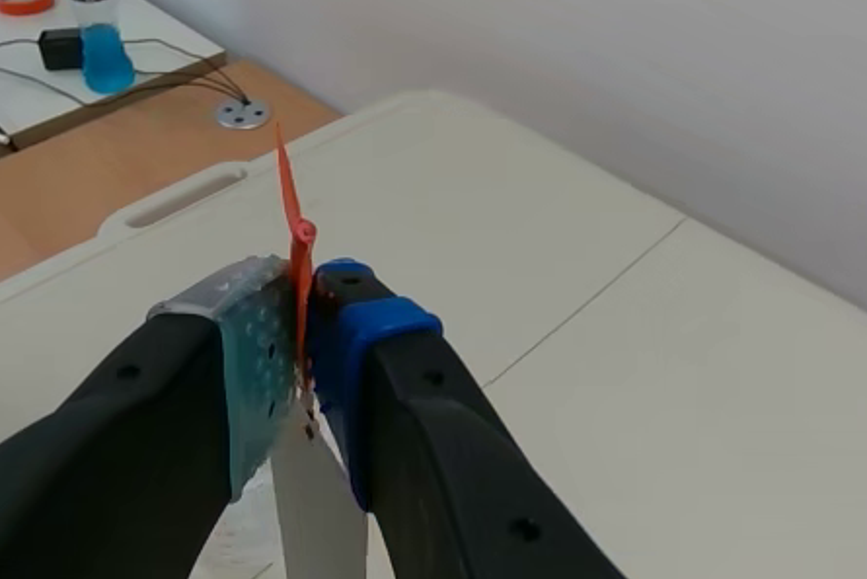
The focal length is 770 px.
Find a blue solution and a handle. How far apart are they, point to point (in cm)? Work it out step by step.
Blue solution: pixel (108, 71), depth ≈ 106.6 cm
Handle: pixel (217, 178), depth ≈ 60.7 cm
Offset across the image ≈ 32.5 cm
Depth offset = 106.6 - 60.7 = 45.9 cm
Total distance = √(offset across the image² + depth offset²) = √(32.5² + 45.9²) = 56.2 cm
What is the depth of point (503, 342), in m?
0.491
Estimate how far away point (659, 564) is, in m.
0.390
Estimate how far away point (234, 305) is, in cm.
10.8
